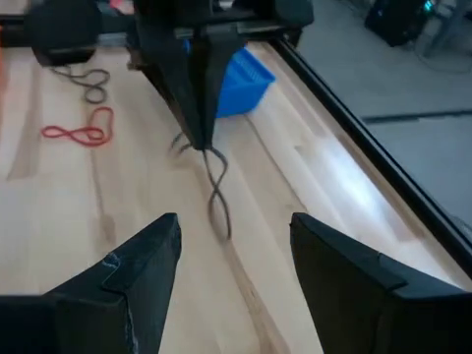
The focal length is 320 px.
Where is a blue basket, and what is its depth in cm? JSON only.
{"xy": [246, 87], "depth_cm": 40.9}
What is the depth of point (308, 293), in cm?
9.3
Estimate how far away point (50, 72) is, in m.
0.464
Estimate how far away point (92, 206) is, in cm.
32.2
